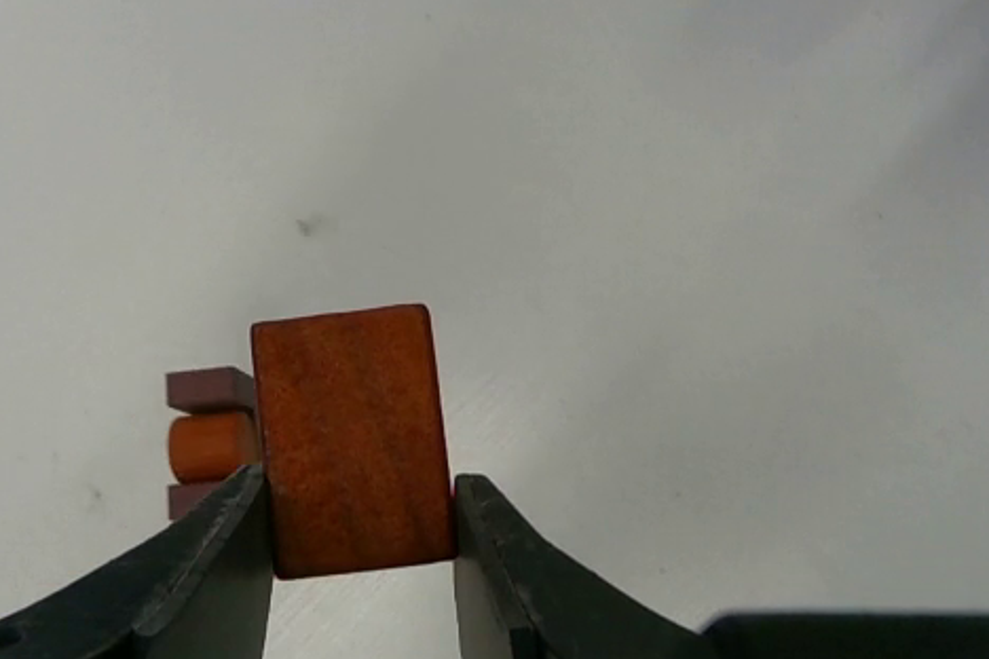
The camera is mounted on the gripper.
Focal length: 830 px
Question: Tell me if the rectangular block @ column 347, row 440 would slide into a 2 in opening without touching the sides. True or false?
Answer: true

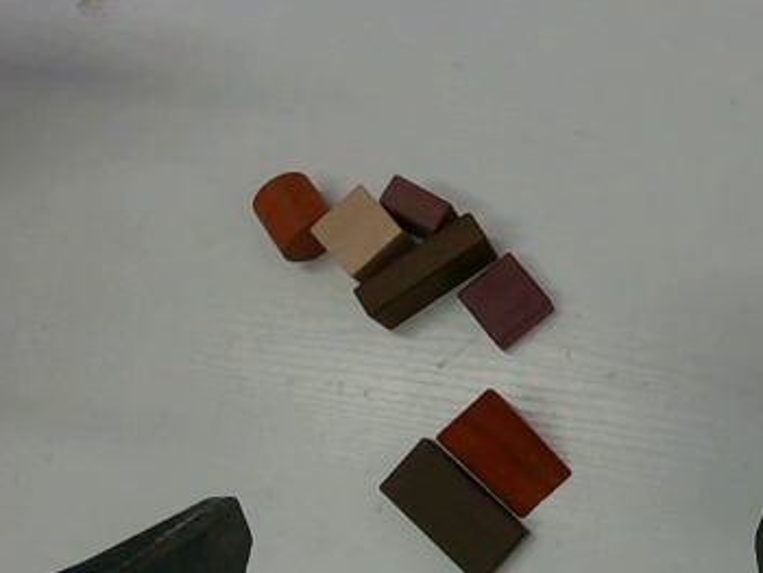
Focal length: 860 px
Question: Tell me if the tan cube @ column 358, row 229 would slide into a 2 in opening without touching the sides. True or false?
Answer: true

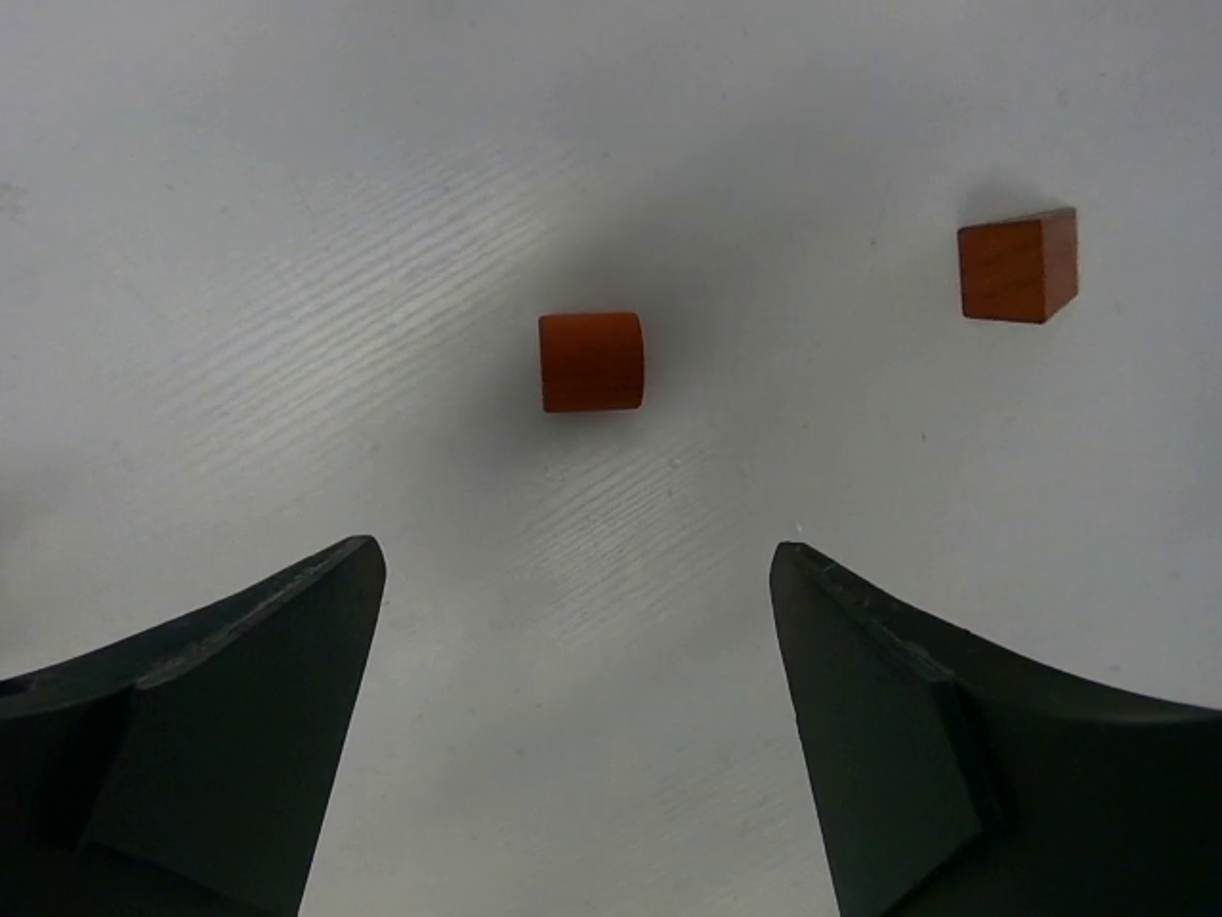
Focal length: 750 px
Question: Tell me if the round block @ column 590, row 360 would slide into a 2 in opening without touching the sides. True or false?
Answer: true

